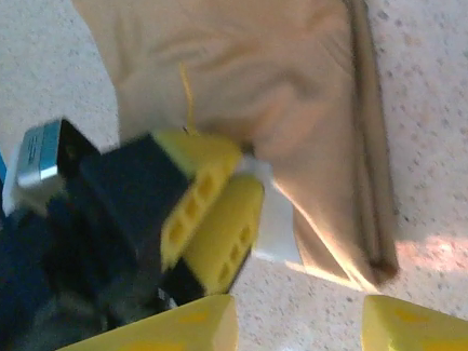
Query: Robot, how far are your fingertips from the white label at pixel (275, 218) (cm)?
Result: 14.1
